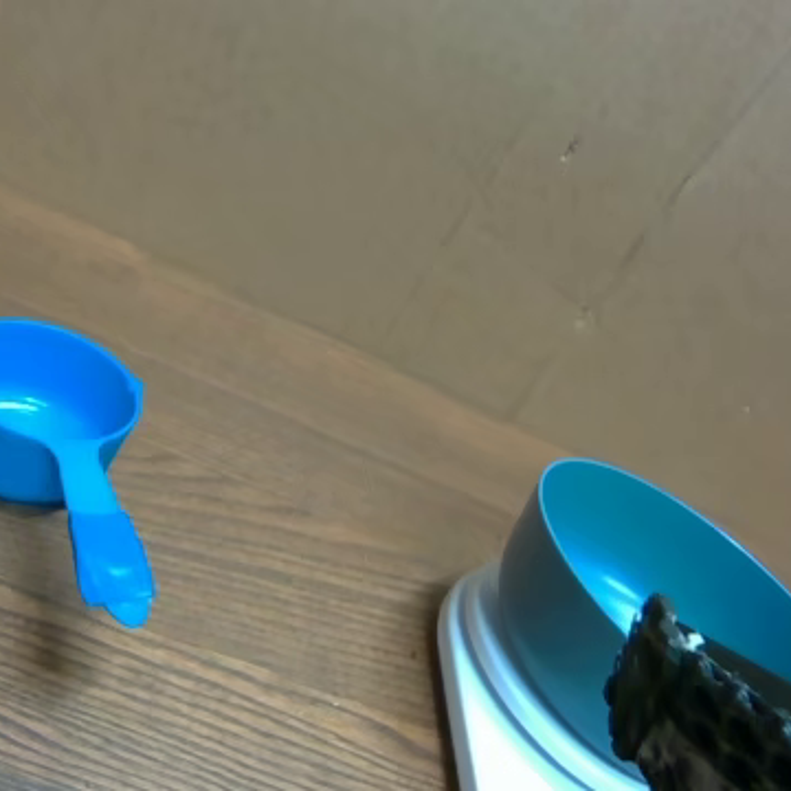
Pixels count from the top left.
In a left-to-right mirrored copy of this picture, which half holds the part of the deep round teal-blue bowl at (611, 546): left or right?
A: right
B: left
B
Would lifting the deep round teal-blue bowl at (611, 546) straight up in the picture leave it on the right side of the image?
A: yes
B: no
A
